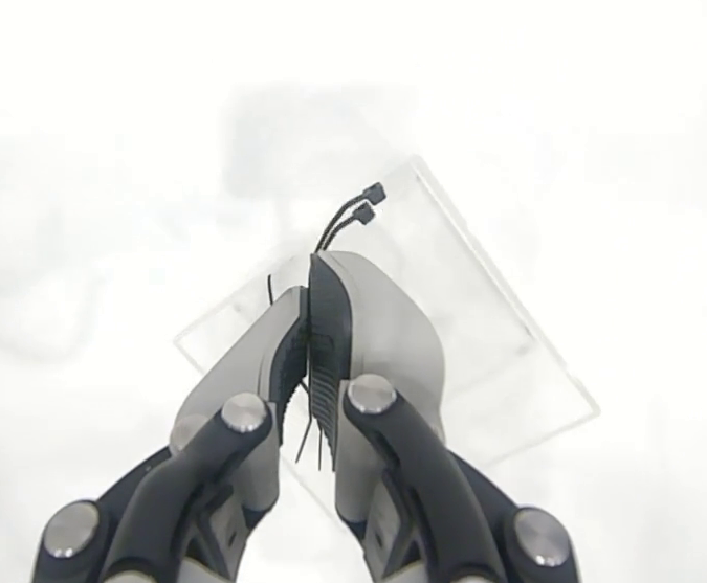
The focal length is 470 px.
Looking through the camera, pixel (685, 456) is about 20.1 centimetres away.
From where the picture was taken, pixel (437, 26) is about 15.0 centimetres away.
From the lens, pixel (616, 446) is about 20.1 centimetres away.
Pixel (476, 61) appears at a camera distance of 15.3 centimetres.
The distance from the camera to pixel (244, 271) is 18.1 centimetres.
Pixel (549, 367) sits 19.0 centimetres from the camera.
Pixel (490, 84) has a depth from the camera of 15.5 centimetres.
